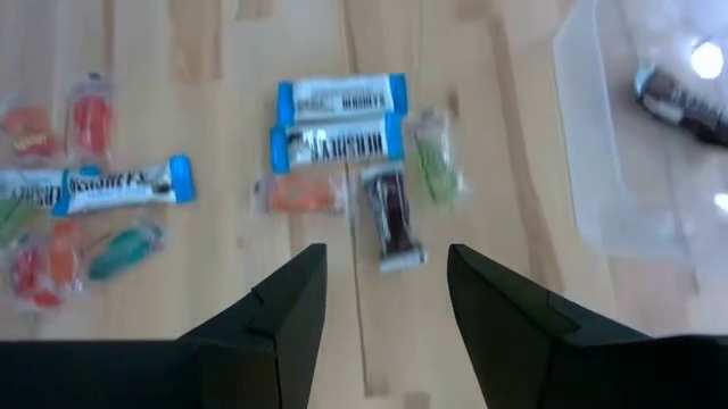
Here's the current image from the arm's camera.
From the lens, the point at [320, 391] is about 9.6 inches away.
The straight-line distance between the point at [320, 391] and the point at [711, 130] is 12.3 inches.
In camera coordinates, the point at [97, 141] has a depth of 10.6 inches.
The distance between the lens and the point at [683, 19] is 11.0 inches.
